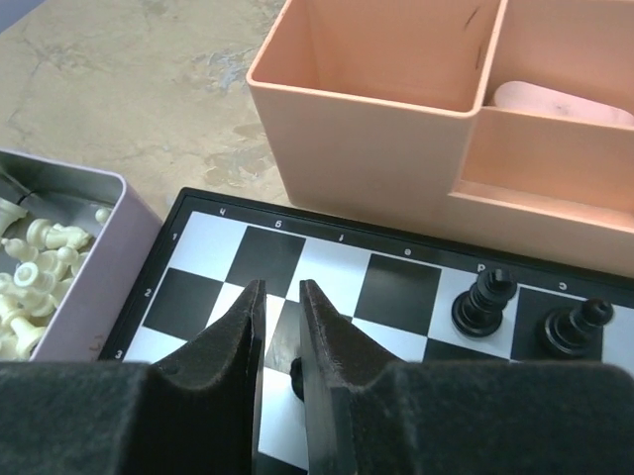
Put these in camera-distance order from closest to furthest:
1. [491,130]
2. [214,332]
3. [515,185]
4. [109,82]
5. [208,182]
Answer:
1. [214,332]
2. [491,130]
3. [515,185]
4. [208,182]
5. [109,82]

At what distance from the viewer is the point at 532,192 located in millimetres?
205

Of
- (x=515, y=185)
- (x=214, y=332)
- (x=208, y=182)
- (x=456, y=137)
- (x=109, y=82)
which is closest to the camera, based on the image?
(x=214, y=332)

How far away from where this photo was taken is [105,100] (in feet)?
0.97

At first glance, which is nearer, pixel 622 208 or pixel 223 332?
pixel 223 332

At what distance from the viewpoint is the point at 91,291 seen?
0.18 m

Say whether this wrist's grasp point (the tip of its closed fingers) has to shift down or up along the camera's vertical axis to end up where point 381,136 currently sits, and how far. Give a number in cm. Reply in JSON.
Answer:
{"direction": "up", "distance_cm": 5.5}

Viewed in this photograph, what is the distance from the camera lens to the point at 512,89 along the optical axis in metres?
0.19

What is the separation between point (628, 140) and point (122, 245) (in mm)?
211

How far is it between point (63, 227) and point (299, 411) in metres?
0.17

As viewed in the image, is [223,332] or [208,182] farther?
[208,182]

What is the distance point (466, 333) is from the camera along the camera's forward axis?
178mm

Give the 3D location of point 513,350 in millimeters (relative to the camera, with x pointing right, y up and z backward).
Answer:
(77, -45, -173)

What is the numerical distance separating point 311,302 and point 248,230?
10.5 centimetres

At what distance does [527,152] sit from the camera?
0.19 m

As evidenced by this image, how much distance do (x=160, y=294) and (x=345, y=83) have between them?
0.14 meters

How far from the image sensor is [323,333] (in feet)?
0.31

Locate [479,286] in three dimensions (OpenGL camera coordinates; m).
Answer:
(0.054, -0.017, -0.148)

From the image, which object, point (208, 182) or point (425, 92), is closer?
point (425, 92)

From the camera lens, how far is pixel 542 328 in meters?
0.17

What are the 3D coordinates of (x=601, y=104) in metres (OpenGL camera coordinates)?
(0.119, 0.056, -0.189)

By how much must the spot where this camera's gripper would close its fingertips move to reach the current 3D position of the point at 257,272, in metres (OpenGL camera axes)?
(-0.016, 0.001, -0.053)

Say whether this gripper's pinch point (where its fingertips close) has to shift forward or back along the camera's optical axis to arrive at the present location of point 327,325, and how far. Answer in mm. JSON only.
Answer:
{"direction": "back", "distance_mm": 49}

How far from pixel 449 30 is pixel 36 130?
0.28 meters

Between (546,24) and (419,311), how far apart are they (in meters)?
0.12

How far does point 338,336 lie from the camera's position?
0.09 m

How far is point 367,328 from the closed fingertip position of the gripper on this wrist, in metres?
0.05
